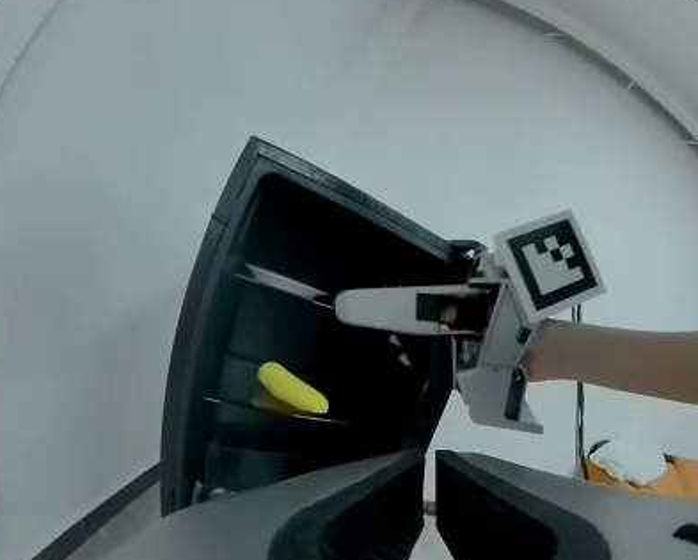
So how far away from us is the corn at x=292, y=388 in this picture?
1. 89.9 centimetres 2. 50.3 centimetres 3. 15.8 centimetres 4. 28.2 centimetres

2

the depth at the point at x=567, y=120?
1. 627.6 centimetres 2. 335.5 centimetres 3. 179.4 centimetres 4. 95.9 centimetres

4

Does the point at x=471, y=331 lie farther from the camera than the point at x=208, y=313?
1. No 2. Yes

1

distance from the point at x=434, y=141 to the corn at x=292, y=388?
1. 59.9 centimetres 2. 176.1 centimetres 3. 102.7 centimetres 4. 301.9 centimetres

3

What's the depth of the point at x=558, y=88 in this frame?
1. 97.8 centimetres 2. 22.9 centimetres 3. 202.0 centimetres 4. 47.3 centimetres

1

Guess how far the point at x=434, y=141 is from the lens.
1. 22.3 centimetres 2. 101.3 centimetres 3. 47.6 centimetres

2

Judging from the image, how far is the point at x=224, y=466 from the point at x=567, y=120?
1. 339.5 centimetres 2. 194.0 centimetres

2

Estimate the camera's range to the point at x=540, y=194.
1. 53.7 centimetres 2. 168.4 centimetres 3. 95.1 centimetres 4. 298.3 centimetres

3

